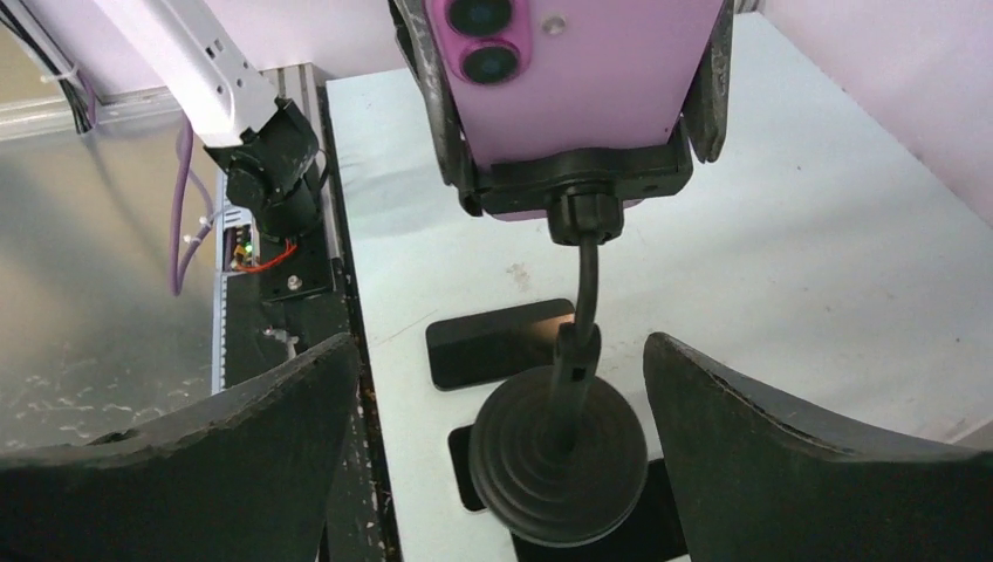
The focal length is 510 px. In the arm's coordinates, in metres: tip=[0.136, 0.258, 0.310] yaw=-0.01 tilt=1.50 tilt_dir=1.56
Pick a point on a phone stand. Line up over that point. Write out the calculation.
Phone stand: pixel (549, 468)
Spot straight below the gripper: (500, 492)
Error right in the picture ≈ 0.030 m
Error up in the picture ≈ 0.011 m
Picture right, in the arm's axes = (cos(yaw), sin(yaw)) = (cos(-0.01), sin(-0.01)) = (1.000, -0.010)
Picture up, in the arm's axes = (-sin(yaw), cos(yaw)) = (0.010, 1.000)
Move = error right × picture right + error up × picture up = 0.030 × (1.000, -0.010) + 0.011 × (0.010, 1.000) = (0.030, 0.011) m
New position = tip + move = (0.136, 0.258) + (0.030, 0.011) = (0.166, 0.269) m
Distance to move = √(0.030² + 0.011²) = 0.032 m
Lined up before moving (within 0.02 m)? 0.032 ≥ 0.02, so no
